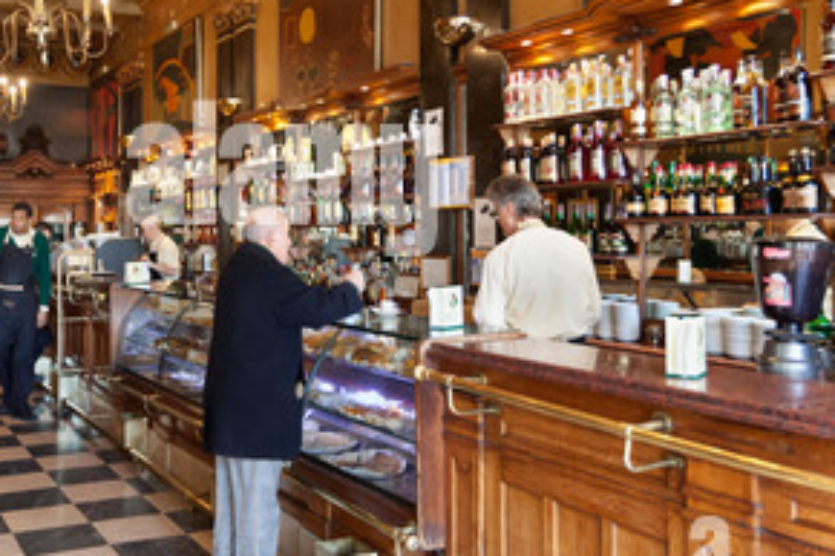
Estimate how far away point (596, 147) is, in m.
5.65
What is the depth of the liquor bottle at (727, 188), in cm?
487.5
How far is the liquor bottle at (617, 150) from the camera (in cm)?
551.2
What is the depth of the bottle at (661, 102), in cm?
522.5
